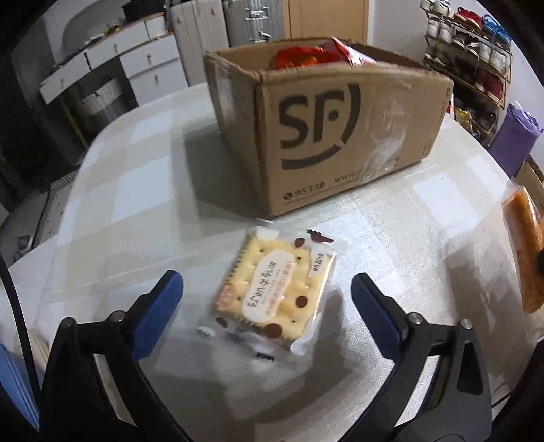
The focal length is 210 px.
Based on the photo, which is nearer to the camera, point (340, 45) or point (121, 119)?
point (340, 45)

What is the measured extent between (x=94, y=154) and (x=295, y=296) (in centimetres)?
42.8

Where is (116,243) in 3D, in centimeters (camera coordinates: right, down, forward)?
(-15.6, 3.1, 17.3)

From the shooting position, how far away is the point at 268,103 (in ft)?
0.313

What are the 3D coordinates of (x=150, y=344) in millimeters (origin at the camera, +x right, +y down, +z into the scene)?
(-53, 59, 69)

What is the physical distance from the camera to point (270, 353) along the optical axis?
4.61 inches

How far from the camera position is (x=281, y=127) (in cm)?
10.9

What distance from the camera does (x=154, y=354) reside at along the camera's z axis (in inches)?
4.53

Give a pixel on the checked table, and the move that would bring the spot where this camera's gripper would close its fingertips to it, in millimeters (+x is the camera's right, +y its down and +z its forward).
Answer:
(136, 190), offset (-156, -62, 81)

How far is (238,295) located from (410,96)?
0.195 meters

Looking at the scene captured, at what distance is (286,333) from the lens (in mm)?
114

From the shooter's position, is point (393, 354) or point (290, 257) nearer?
point (393, 354)

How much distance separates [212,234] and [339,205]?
0.114 metres

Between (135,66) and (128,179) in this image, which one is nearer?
(128,179)

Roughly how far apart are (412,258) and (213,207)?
0.184 meters

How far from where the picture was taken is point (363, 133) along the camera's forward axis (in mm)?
131

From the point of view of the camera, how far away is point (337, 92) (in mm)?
99

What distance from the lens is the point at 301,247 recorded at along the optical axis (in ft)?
0.503

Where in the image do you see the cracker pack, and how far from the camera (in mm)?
(272,288), 131 mm
